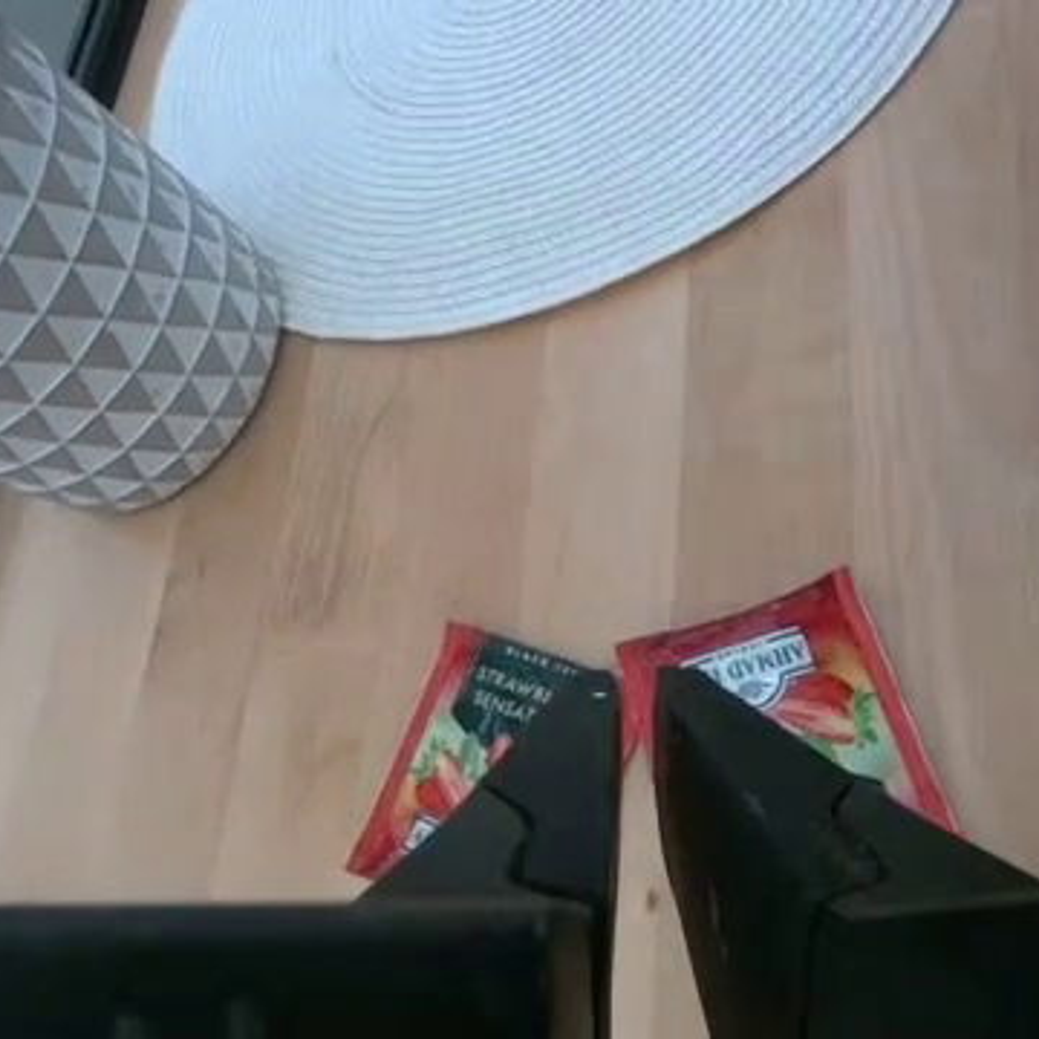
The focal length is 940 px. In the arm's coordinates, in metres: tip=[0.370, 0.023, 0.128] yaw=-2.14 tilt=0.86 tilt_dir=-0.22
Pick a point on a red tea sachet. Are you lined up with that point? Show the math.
Red tea sachet: at (792, 653)
Spot straight below the gripper: (792, 835)
Offset right in the image ≈ 0.006 m
Offset up in the image ≈ 0.042 m
Image right, in the arm's axes = (cos(yaw), sin(yaw)) = (cos(-2.14), sin(-2.14)) = (-0.539, -0.842)
Image up, in the arm's axes = (-sin(yaw), cos(yaw)) = (0.842, -0.539)
Move = offset right × image right + offset up × image up = 0.006 × (-0.539, -0.842) + 0.042 × (0.842, -0.539) = (0.032, -0.028) m
Goal = tip + move = (0.370, 0.023) + (0.032, -0.028) = (0.402, -0.005) m
Distance to move = √(0.032² + (-0.028)²) = 0.043 m
Lined up (within 0.02 m)? 0.043 ≥ 0.02, so no
